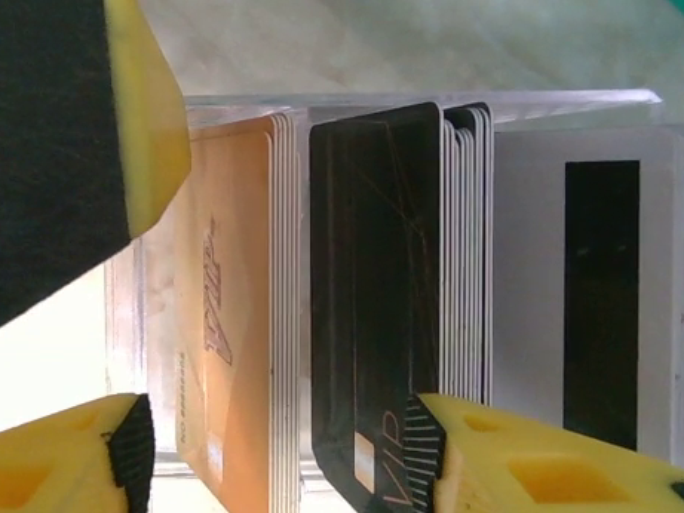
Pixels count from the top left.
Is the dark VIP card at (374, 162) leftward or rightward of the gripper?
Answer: right
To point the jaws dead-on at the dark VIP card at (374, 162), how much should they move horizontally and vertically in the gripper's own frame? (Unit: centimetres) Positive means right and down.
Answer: [1.8, -3.1]
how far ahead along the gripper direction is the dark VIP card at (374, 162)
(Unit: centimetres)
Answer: 3.5
